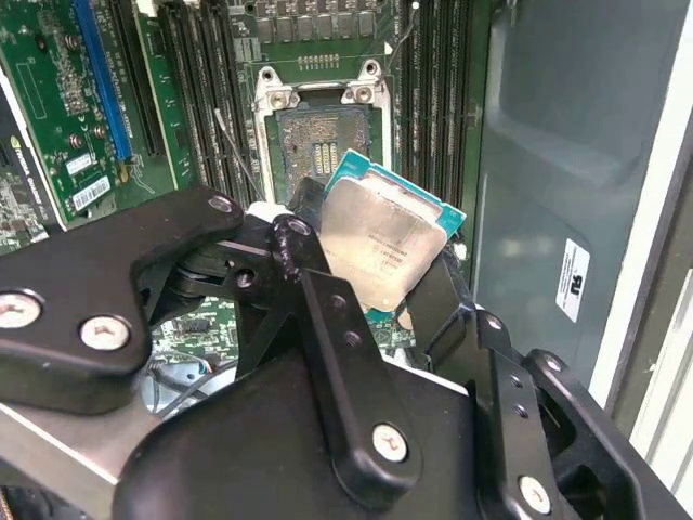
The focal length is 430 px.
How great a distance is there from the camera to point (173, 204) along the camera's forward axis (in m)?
0.098

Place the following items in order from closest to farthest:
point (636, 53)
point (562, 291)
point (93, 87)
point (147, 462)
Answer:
1. point (147, 462)
2. point (636, 53)
3. point (562, 291)
4. point (93, 87)

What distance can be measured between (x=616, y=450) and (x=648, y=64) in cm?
10.3

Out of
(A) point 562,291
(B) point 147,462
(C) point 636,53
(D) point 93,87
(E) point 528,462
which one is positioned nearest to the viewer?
(B) point 147,462

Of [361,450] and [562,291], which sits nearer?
[361,450]

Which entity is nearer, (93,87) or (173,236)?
(173,236)

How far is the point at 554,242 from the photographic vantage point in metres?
0.180

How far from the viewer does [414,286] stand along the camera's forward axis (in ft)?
0.508

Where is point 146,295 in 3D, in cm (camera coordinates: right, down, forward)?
(-4.2, 0.8, 9.0)

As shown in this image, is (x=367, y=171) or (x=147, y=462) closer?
(x=147, y=462)

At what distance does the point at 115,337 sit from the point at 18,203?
0.261 meters

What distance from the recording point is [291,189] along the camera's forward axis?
0.260 metres

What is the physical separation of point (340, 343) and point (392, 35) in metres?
0.202

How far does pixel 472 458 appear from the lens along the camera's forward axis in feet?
0.257

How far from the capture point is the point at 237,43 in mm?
226

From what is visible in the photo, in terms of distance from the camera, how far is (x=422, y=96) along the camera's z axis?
23.9 cm

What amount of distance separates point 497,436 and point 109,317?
0.228ft

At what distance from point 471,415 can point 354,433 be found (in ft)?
0.124

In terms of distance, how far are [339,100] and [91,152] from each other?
13.2 cm

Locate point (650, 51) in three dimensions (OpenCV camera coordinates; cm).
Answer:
(8.5, -5.7, 11.8)

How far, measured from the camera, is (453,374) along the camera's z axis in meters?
0.113

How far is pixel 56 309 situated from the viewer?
0.062m

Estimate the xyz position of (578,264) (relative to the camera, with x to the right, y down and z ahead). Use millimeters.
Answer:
(89, 3, 163)
